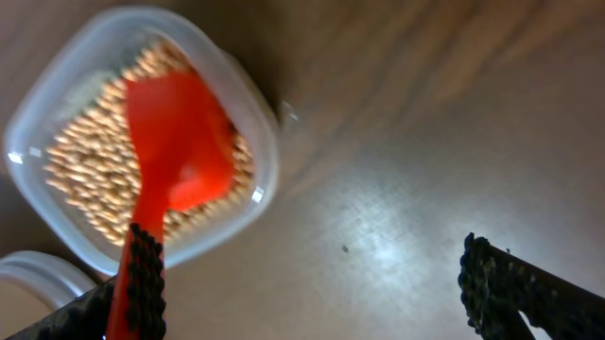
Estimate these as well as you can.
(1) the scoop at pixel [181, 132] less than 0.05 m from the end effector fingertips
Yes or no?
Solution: no
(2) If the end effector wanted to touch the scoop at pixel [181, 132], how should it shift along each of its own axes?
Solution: left: 0.060 m, then up: 0.023 m, then forward: 0.077 m
